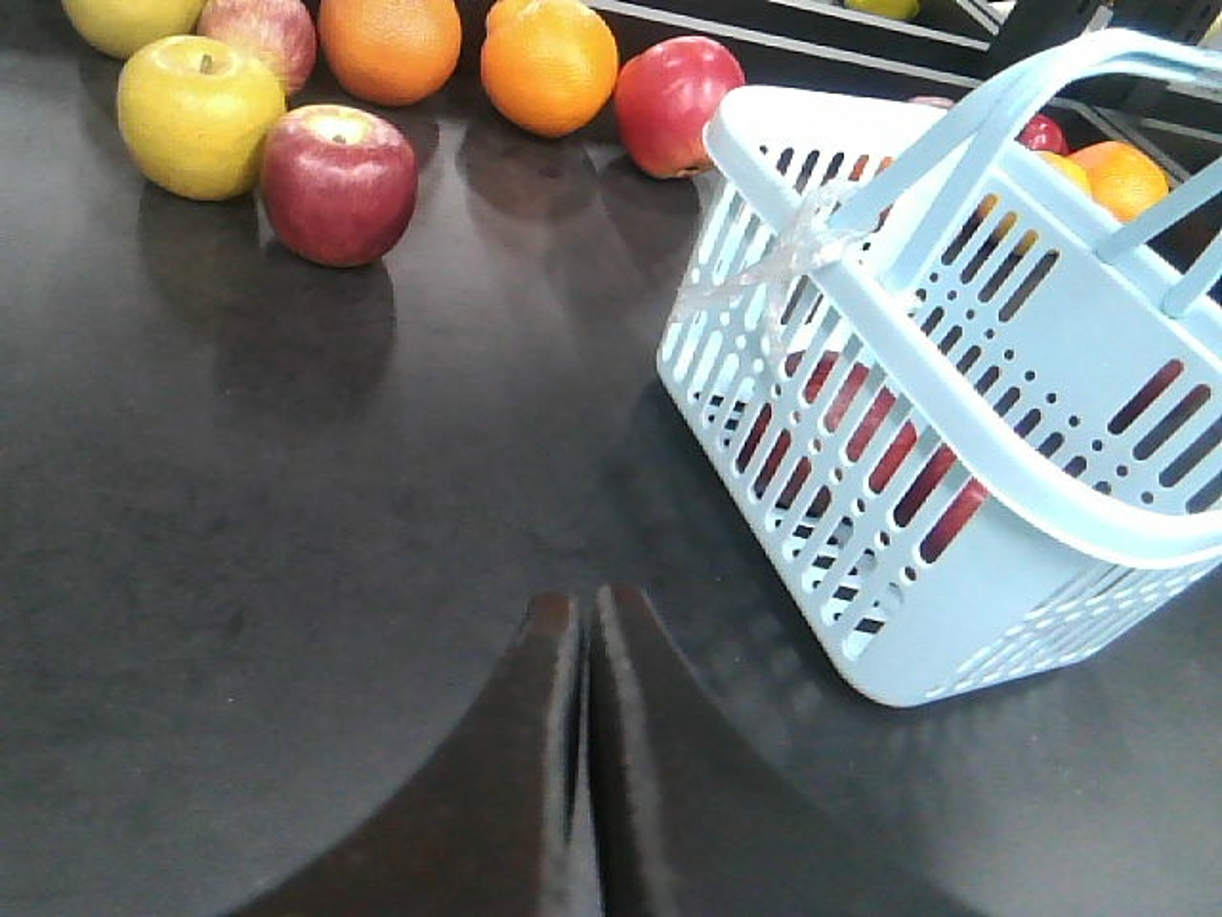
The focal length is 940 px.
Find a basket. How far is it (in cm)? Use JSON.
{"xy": [951, 400], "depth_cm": 30.7}
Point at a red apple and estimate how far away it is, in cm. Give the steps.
Location: (340, 176)
Endpoints: (338, 106), (338, 266)
Size in the image = 266 − 106 = 160 px
Actual size ≈ 8.2 cm
Distance = focal length × actual size ÷ size in the image = 940 × 8.2 ÷ 160 = 48.2 cm
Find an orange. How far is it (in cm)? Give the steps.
Location: (388, 48)
Endpoints: (325, 53), (459, 53)
Size in the image = 459 − 325 = 134 px
Actual size ≈ 8.7 cm
Distance = focal length × actual size ÷ size in the image = 940 × 8.7 ÷ 134 = 61.0 cm
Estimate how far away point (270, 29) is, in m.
0.571
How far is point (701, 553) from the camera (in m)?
0.437
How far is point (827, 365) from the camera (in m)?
0.402
